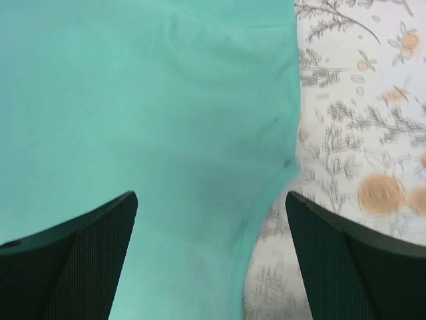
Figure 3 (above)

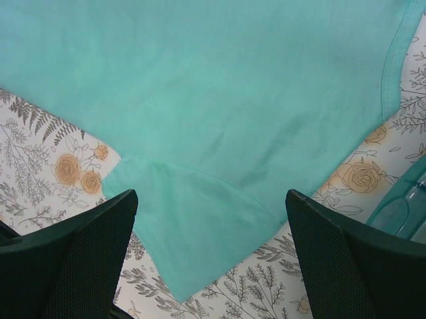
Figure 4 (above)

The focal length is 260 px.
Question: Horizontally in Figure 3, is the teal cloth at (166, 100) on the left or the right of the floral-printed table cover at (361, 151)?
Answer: left

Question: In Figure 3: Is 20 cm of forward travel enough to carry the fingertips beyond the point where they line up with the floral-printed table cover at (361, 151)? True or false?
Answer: true

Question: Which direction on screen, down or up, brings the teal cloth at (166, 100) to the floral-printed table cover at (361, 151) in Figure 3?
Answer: down

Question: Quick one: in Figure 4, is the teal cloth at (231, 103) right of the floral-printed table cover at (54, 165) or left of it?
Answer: right

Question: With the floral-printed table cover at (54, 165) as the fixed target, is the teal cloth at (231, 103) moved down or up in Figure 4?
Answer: down

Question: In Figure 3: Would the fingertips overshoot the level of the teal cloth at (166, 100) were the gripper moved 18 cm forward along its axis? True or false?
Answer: true

